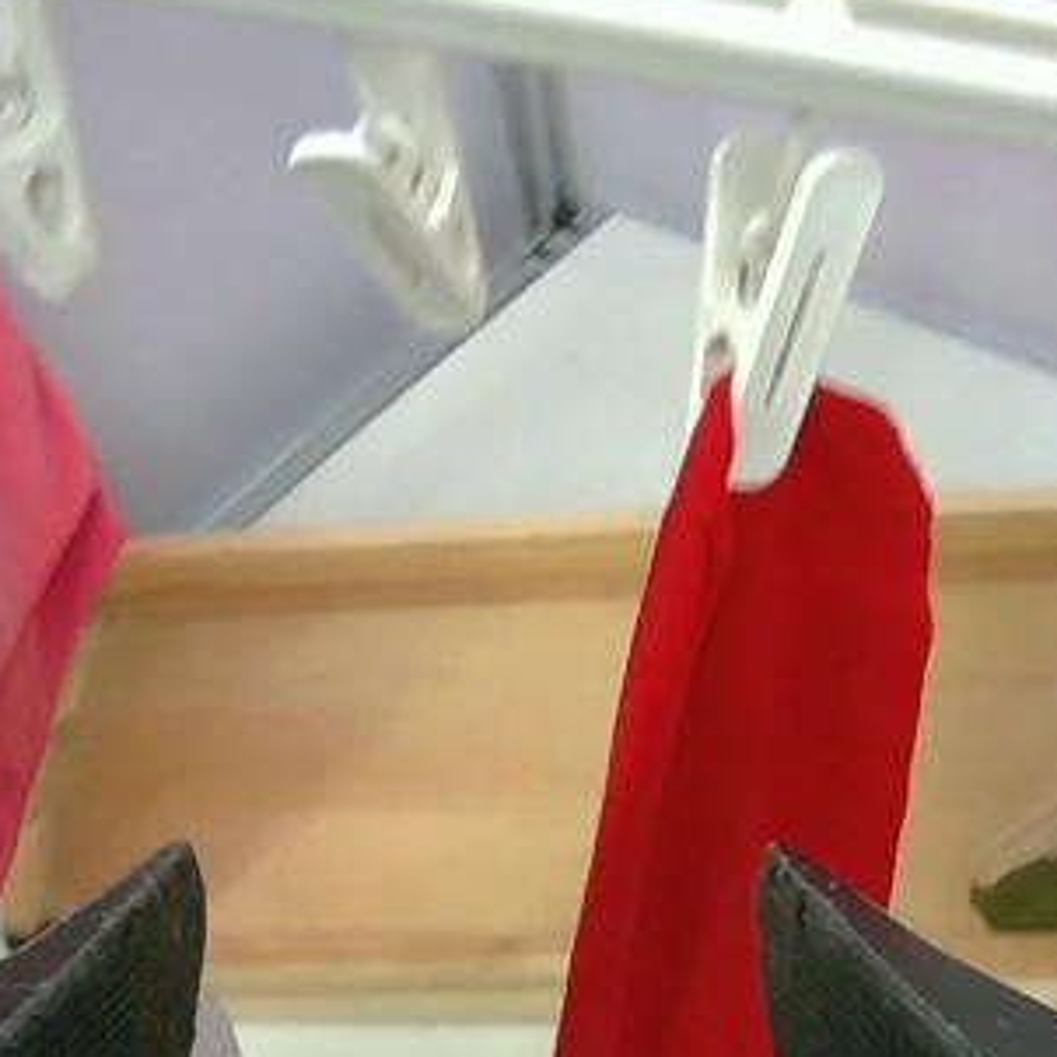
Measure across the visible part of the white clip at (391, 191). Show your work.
Physical size: about 2.2 cm
Edges: (325, 205), (462, 177)
Apparent size = sqrt((462 - 325)^2 + (205 - 177)^2) = 140 px
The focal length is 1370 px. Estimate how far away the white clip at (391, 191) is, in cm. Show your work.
Distance from the camera = focal length * physical size / apparent size = 1370 * 2.2 / 140 = 21.5 cm
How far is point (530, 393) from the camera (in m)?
0.783
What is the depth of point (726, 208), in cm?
20.8
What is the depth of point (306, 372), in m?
0.841
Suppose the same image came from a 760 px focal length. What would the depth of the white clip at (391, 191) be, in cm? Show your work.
Distance from the camera = focal length * physical size / apparent size = 760 * 2.2 / 140 = 11.9 cm
